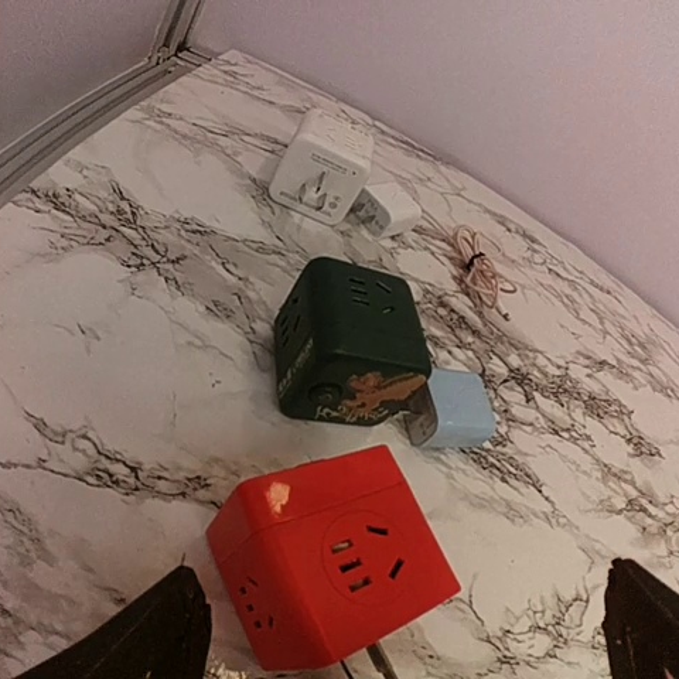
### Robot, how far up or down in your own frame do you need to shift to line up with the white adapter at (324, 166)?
7.3cm up.

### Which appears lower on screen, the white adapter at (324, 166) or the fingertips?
The fingertips.

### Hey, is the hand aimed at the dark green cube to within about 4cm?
Yep.

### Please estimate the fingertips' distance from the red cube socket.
Around 4.4cm.

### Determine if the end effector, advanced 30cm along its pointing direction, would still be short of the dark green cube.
Nope.

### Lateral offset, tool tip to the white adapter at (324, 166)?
5.1cm left.

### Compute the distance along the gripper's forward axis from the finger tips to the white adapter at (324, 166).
Around 25.3cm.

